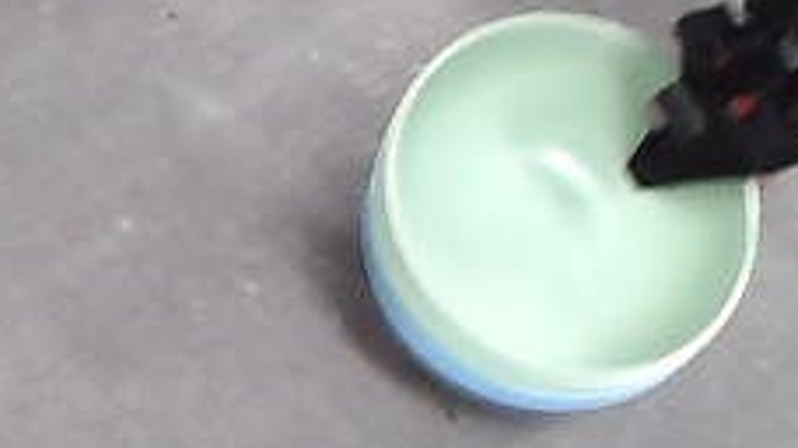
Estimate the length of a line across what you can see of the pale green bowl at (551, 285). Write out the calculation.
Actual size ≈ 15.3 cm
Edges: (437, 59), (661, 381)
Apparent size = √((661 - 437)² + (381 - 59)²) = 392 px
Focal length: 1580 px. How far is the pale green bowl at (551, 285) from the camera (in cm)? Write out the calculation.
Distance = focal length · actual size / apparent size = 1580 · 15.3 / 392 = 61.7 cm
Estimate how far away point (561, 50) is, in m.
0.632
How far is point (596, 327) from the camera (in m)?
0.605
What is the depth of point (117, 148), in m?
0.702
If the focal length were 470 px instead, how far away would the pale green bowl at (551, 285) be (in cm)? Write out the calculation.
Distance = focal length · actual size / apparent size = 470 · 15.3 / 392 = 18.3 cm
